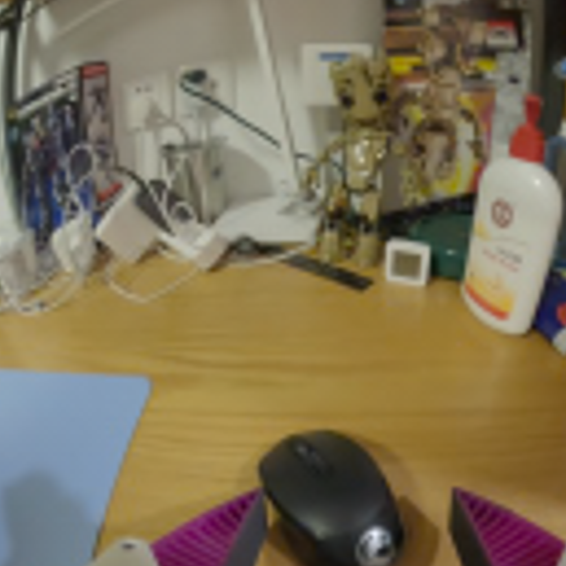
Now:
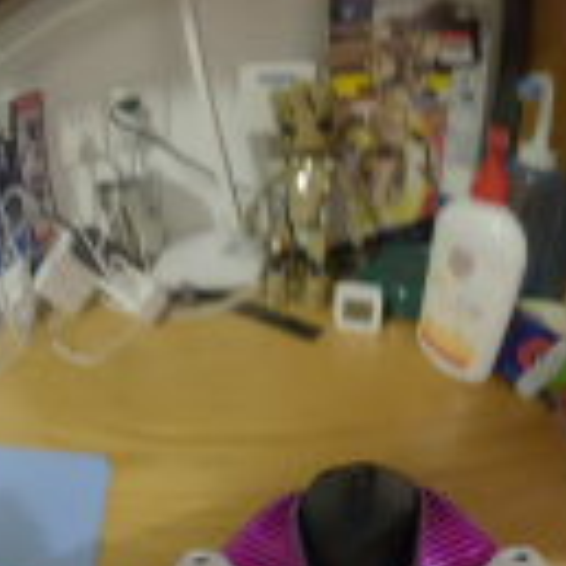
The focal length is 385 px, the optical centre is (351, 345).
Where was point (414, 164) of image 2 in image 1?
[464, 140]
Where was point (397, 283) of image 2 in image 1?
[445, 246]
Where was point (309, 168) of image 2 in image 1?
[365, 136]
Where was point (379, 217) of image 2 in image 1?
[431, 188]
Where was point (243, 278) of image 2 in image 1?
[300, 236]
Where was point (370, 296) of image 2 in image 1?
[418, 250]
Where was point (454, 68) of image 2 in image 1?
[499, 52]
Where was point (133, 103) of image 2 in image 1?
[199, 75]
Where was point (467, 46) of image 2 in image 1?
[511, 33]
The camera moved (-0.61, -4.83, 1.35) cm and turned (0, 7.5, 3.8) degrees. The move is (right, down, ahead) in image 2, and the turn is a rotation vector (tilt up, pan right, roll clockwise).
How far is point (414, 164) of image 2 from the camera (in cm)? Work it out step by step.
Same point in image 1: (464, 140)
Lens distortion: too large to triangulate
Estimated depth: about 42.5 cm
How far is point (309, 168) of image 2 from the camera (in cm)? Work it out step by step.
Same point in image 1: (365, 136)
Lens distortion: too large to triangulate
Estimated depth: about 37.3 cm
